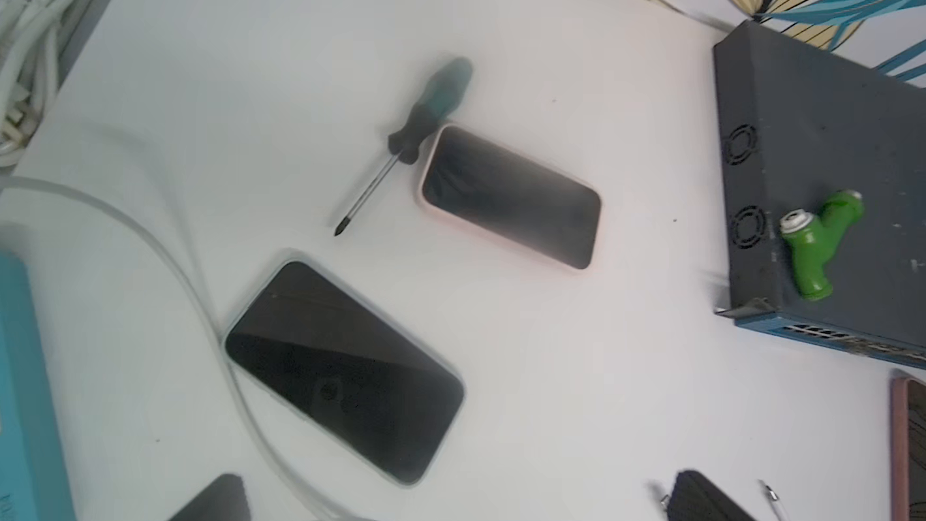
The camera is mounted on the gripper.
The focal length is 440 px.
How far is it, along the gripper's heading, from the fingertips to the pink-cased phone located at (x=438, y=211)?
244 mm
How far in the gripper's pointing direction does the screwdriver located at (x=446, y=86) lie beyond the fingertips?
291 mm
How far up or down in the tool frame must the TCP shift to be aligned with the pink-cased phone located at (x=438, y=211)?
43 mm down
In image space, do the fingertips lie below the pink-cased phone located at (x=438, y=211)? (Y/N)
Y
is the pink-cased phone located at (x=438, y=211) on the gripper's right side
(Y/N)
N
